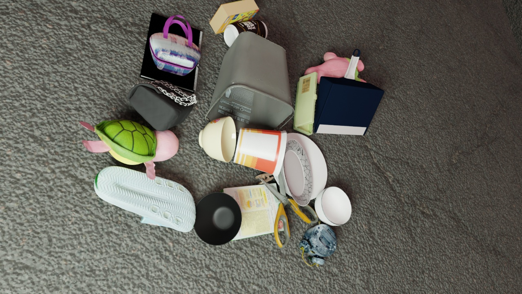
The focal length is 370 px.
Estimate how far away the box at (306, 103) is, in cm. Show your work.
Endpoints: (309, 73), (302, 133)
True size ≈ 19.3 cm
Size in the image = √((309 − 302)² + (133 − 73)²) = 60 px
Distance from the camera = focal length × true size / size in the image = 370 × 19.3 / 60 = 119.0 cm
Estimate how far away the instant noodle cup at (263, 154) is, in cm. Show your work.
Endpoints: (236, 144), (284, 154)
True size ≈ 13.2 cm
Size in the image = √((284 − 236)² + (154 − 144)²) = 49 px
Distance from the camera = focal length × true size / size in the image = 370 × 13.2 / 49 = 99.7 cm
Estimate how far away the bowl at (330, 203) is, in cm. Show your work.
Endpoints: (333, 186), (333, 226)
True size ≈ 11.6 cm
Size in the image = 226 − 186 = 40 px
Distance from the camera = focal length × true size / size in the image = 370 × 11.6 / 40 = 107.3 cm
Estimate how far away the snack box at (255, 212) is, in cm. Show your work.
Endpoints: (223, 189), (273, 232)
True size ≈ 17.4 cm
Size in the image = √((273 − 223)² + (232 − 189)²) = 66 px
Distance from the camera = focal length × true size / size in the image = 370 × 17.4 / 66 = 97.5 cm
